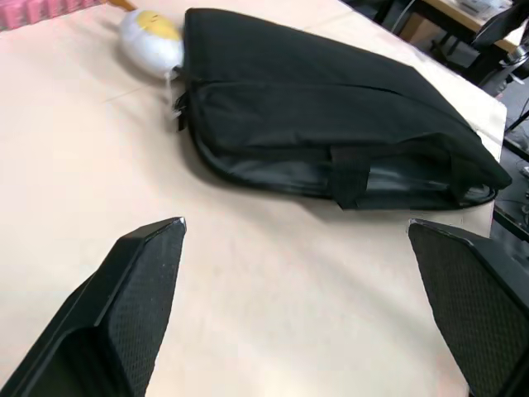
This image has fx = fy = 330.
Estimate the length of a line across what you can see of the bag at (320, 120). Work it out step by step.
Actual span: about 34.8 cm
Edges: (186, 83), (505, 172)
Span in pixels = sqrt((505 - 186)^2 + (172 - 83)^2) = 331 px
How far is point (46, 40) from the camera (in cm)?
33.6
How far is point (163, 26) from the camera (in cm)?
33.4
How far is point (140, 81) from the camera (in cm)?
33.6
